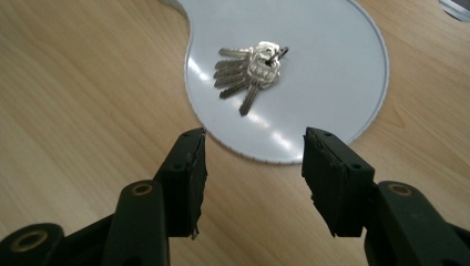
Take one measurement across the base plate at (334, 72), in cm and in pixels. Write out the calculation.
Real span ≈ 16.6 cm
Opposite edges: (185, 82), (388, 82)
Span in pixels = 388 - 185 = 203 px
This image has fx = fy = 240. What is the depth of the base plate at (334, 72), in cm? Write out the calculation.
Distance from the camera = focal length * real span / span in pixels = 240 * 16.6 / 203 = 19.6 cm
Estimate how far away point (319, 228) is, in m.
0.184
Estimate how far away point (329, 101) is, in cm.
19.4
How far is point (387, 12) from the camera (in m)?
0.217
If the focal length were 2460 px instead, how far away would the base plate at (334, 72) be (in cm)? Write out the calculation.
Distance from the camera = focal length * real span / span in pixels = 2460 * 16.6 / 203 = 201.2 cm
